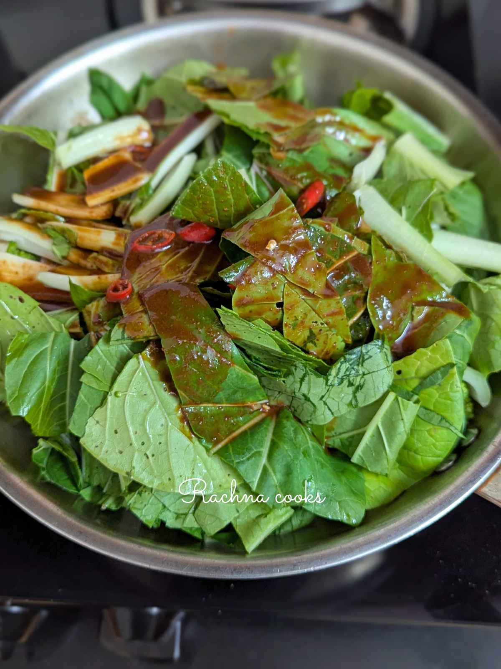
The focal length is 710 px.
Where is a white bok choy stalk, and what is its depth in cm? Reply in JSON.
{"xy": [406, 237], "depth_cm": 39.3}
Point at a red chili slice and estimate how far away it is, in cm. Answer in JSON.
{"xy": [153, 241], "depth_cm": 38.2}
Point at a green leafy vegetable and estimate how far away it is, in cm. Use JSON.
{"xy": [150, 434], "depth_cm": 35.2}
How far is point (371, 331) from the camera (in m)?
0.38
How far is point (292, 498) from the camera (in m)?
0.35
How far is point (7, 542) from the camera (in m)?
0.38
